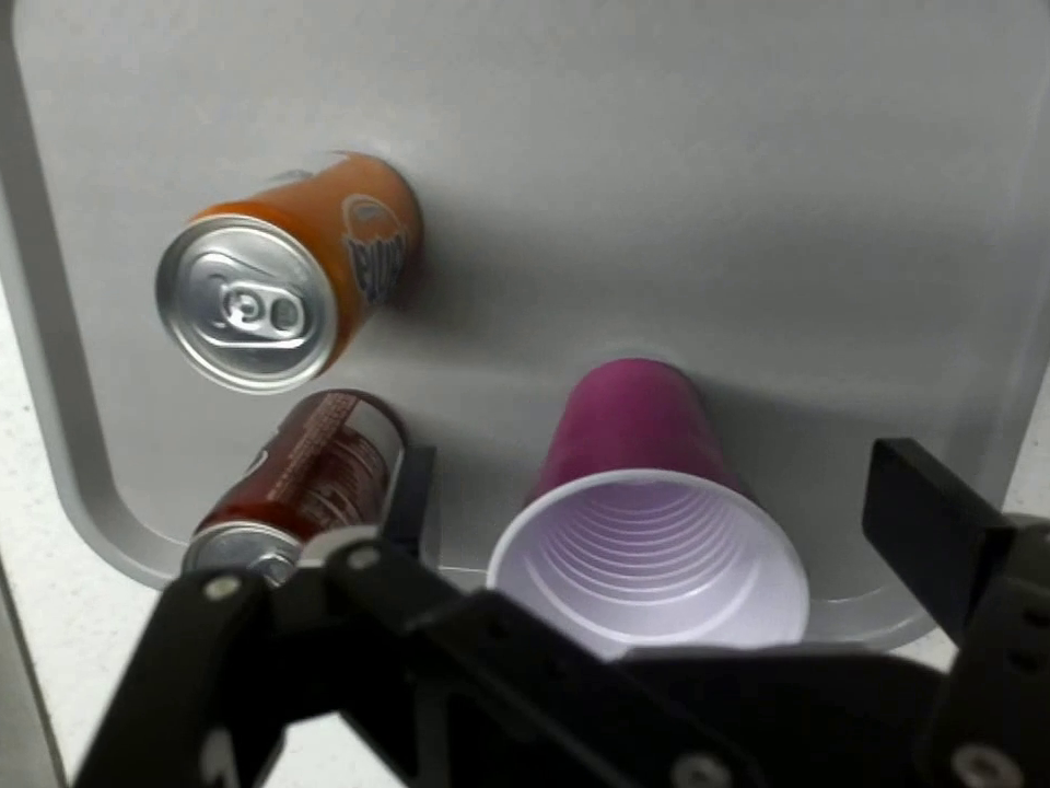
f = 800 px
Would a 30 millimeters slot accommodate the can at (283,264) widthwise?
no
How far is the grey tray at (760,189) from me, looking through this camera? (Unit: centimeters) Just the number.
29.5
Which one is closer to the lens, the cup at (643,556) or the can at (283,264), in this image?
can
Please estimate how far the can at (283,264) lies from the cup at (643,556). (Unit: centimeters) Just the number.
16.9
